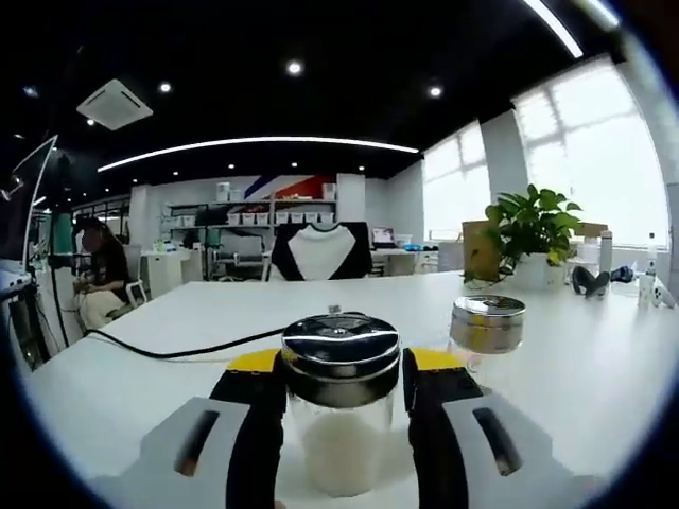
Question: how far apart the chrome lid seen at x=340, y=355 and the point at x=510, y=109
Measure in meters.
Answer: 3.176 m.

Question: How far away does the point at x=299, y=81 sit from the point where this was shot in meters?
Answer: 2.206 m.

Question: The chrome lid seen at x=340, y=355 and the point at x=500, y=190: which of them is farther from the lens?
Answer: The point at x=500, y=190.

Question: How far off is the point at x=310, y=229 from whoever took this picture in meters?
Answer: 1.080 m.

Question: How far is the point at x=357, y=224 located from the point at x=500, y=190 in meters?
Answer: 2.279 m.

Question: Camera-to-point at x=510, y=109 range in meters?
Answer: 1.749 m.

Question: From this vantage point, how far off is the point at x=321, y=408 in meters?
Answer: 0.078 m.

